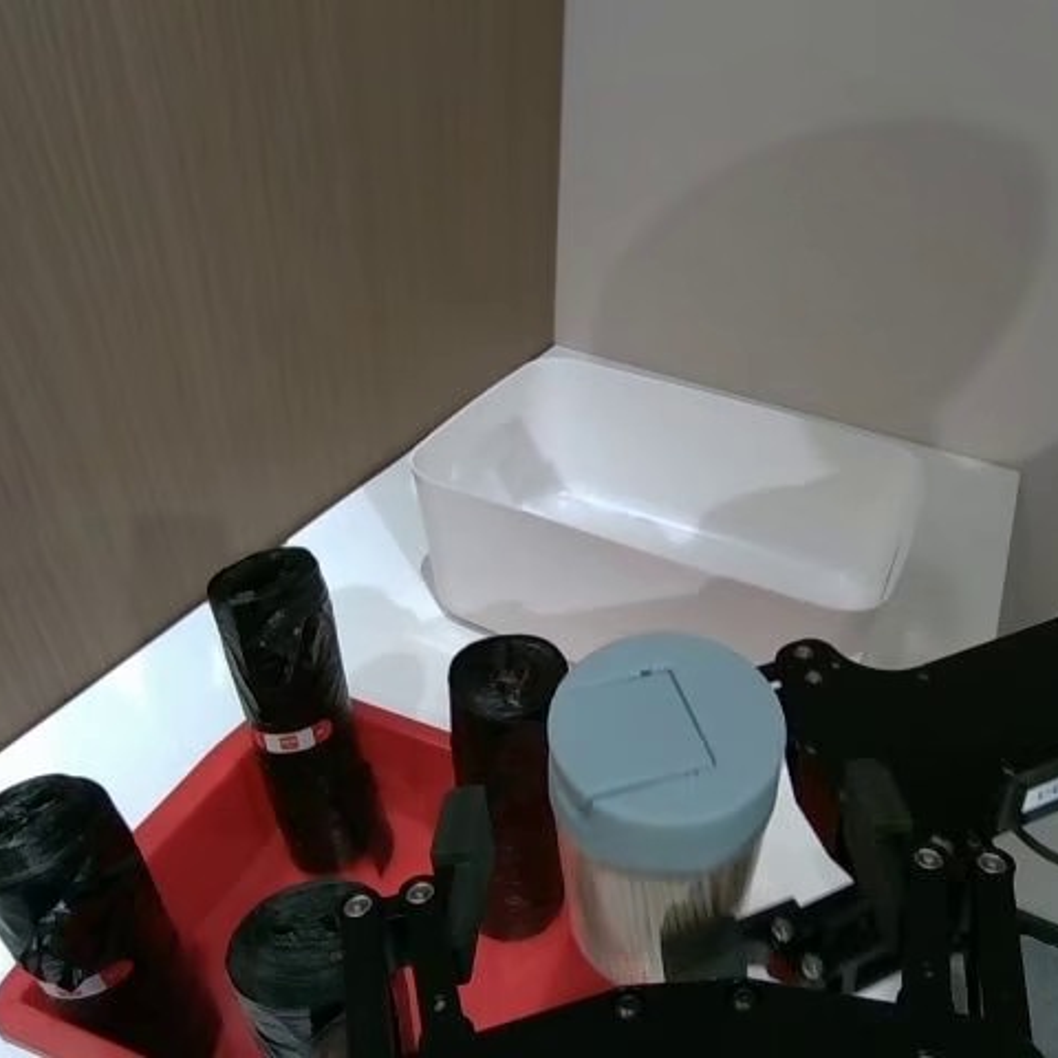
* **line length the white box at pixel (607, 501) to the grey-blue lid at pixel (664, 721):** 53 cm
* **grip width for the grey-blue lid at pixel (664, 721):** 5 cm
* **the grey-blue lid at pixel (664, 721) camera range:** 18 cm
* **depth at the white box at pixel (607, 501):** 70 cm
